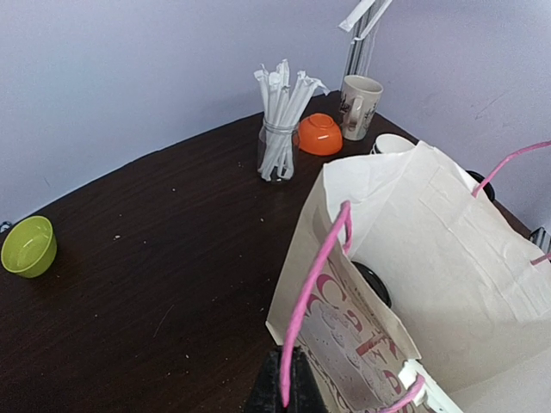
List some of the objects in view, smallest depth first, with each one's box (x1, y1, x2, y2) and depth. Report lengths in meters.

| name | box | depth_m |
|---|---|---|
| white cup | [370, 133, 415, 154] | 0.470 |
| glass jar | [257, 119, 300, 183] | 0.487 |
| black round object | [467, 170, 495, 202] | 0.511 |
| white mug | [340, 75, 383, 141] | 0.568 |
| orange bowl | [299, 114, 343, 156] | 0.600 |

